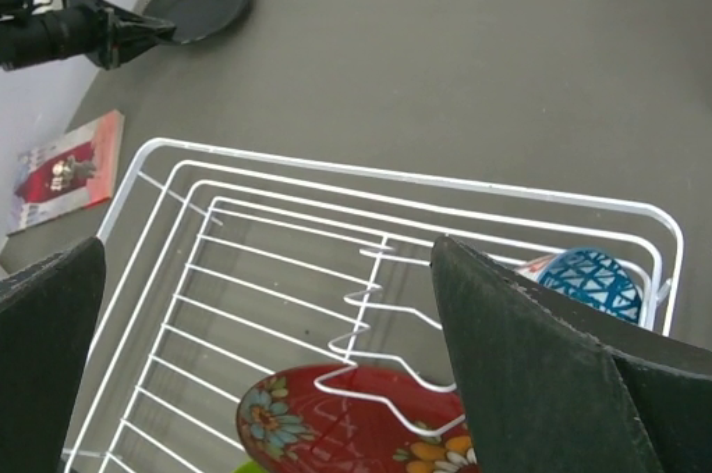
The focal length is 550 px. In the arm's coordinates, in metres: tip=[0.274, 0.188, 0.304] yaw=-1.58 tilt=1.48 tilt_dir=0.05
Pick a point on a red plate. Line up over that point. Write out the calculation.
Red plate: pixel (342, 448)
Going straight down, the gripper lands at: (489, 417)
Error right in the picture ≈ -0.070 m
Error up in the picture ≈ -0.024 m
Picture right, in the arm's axes = (cos(yaw), sin(yaw)) = (cos(-1.58), sin(-1.58)) = (-0.009, -1.000)
Picture up, in the arm's axes = (-sin(yaw), cos(yaw)) = (1.000, -0.009)
Move = error right * picture right + error up * picture up = -0.070 * (-0.009, -1.000) + (-0.024) * (1.000, -0.009) = (-0.023, 0.070) m
Target = tip + move = (0.274, 0.188) + (-0.023, 0.070) = (0.251, 0.258) m
Length of the move = sqrt((-0.023)^2 + 0.070^2) = 0.074 m
Lined up before the move (within 0.02 m)? 0.074 >= 0.02, so no
